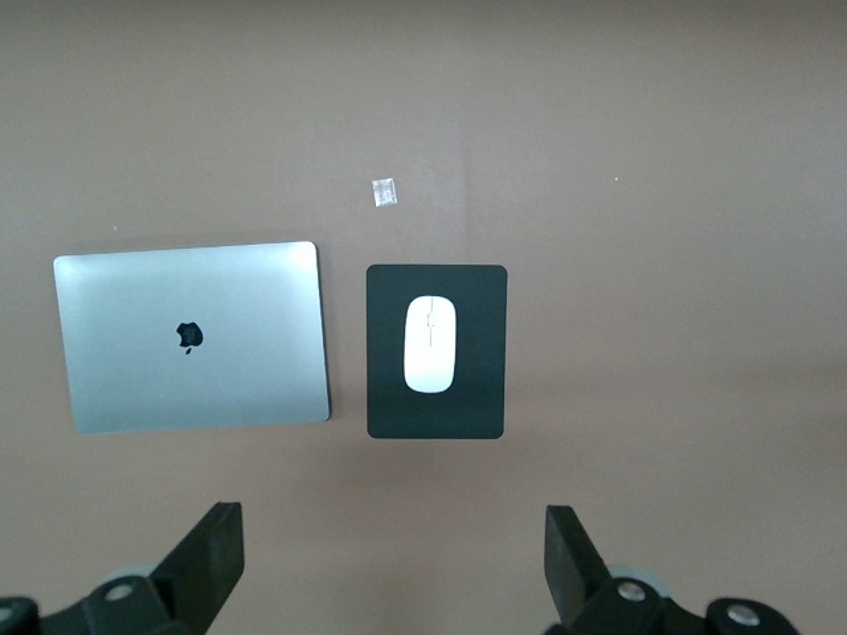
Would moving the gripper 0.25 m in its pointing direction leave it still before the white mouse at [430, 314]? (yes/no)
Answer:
Yes
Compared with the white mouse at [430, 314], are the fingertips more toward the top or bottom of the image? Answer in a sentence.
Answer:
The fingertips are closer to the bottom edge than the white mouse at [430, 314].
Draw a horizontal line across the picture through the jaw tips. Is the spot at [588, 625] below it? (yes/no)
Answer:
Yes.
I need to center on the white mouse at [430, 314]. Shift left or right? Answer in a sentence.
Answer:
In this image, the white mouse at [430, 314] sits on the gripper's right.
